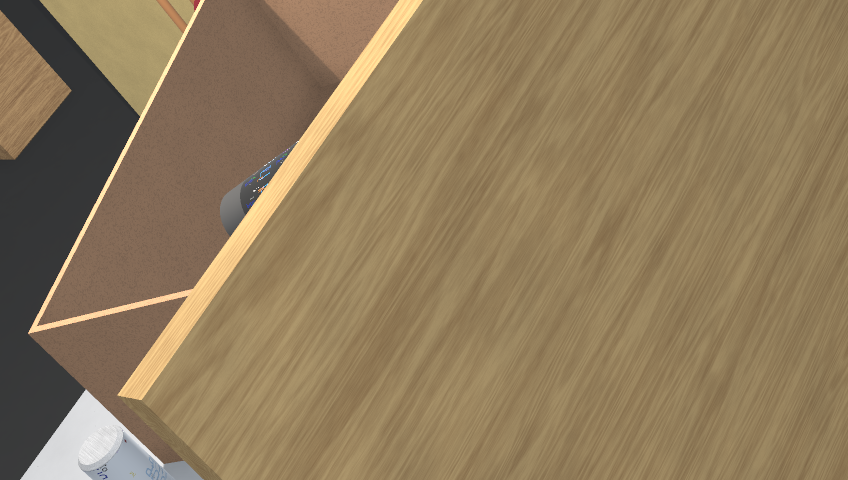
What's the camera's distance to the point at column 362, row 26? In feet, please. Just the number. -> 6.2
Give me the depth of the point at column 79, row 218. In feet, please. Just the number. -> 12.6
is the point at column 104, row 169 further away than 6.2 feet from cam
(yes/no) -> Yes
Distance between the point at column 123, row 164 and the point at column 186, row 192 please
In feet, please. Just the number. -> 0.3
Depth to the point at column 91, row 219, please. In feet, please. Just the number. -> 5.2
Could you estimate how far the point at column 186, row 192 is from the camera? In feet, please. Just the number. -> 5.6
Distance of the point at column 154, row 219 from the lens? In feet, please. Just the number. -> 5.4
